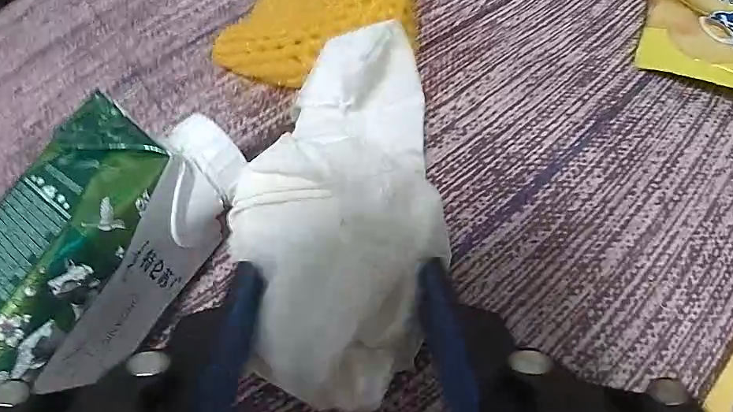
Verify: width of the white tissue at x=336, y=212 > 3 centimeters?
[A] No
[B] Yes
B
Let me check the distance from the white tissue at x=336, y=212 to the green milk carton at x=43, y=254.
[A] 7.5 centimeters
[B] 16.3 centimeters
[C] 3.4 centimeters
A
Nearer to camera: the white tissue at x=336, y=212, or the yellow snack bag?
[A] the yellow snack bag
[B] the white tissue
B
